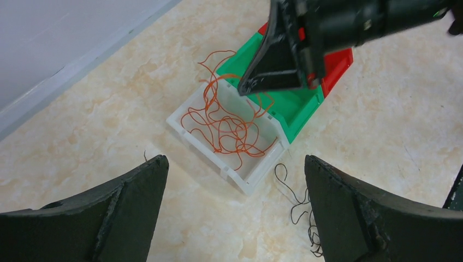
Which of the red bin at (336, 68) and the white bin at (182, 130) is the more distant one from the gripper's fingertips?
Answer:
the red bin
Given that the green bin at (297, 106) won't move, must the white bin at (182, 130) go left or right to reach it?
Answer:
right
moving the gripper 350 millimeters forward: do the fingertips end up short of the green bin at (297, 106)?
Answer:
no
